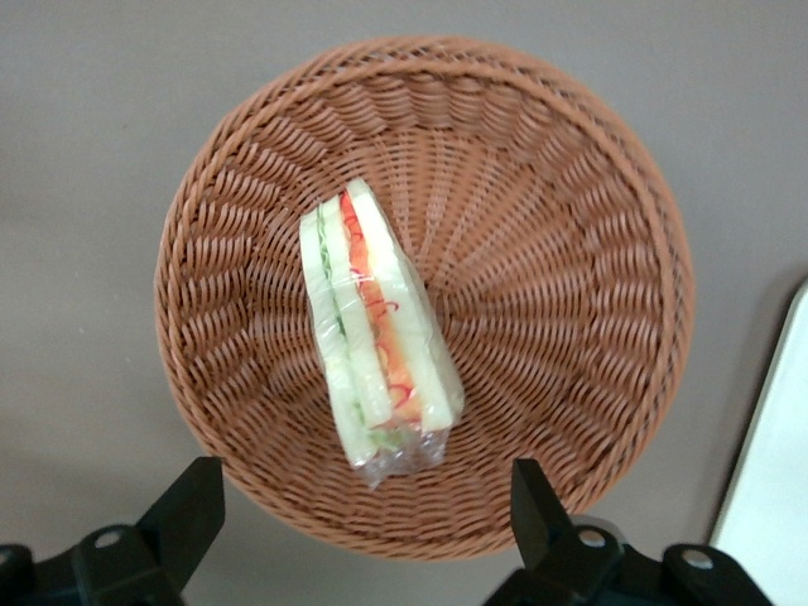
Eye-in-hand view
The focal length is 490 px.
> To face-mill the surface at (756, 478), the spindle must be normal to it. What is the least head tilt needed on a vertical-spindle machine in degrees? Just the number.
2
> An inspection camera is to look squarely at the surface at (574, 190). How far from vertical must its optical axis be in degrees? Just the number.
63
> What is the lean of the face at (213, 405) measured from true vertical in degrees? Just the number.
32
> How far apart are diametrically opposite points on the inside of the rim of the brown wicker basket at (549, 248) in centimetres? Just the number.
27.3
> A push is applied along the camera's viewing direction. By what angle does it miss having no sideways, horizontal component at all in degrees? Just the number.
11
